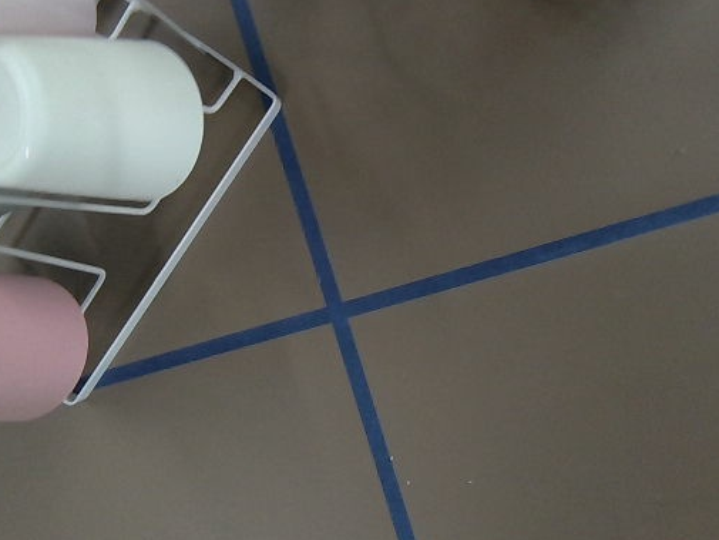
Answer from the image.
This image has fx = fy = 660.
**Question:** Give me the range from the camera to the point at (249,482).
**Answer:** about 396 mm

**Question:** Give me the range from the camera to the point at (69,356).
**Answer:** about 326 mm

**Question:** Give me the range from the camera to the point at (291,193).
**Answer:** about 387 mm

**Question:** Give me the range from the camera to the point at (345,517).
**Answer:** about 391 mm

**Question:** Give me the range from the camera to the point at (577,120).
**Answer:** about 368 mm

**Question:** Give me the range from the camera to the point at (128,181).
**Answer:** about 284 mm

**Question:** How far does the camera sit from the point at (53,254)?
**Answer:** about 403 mm

**Question:** Not the pixel distance, the real one: how far is the point at (577,120) from the point at (345,517)?
**Answer:** about 262 mm

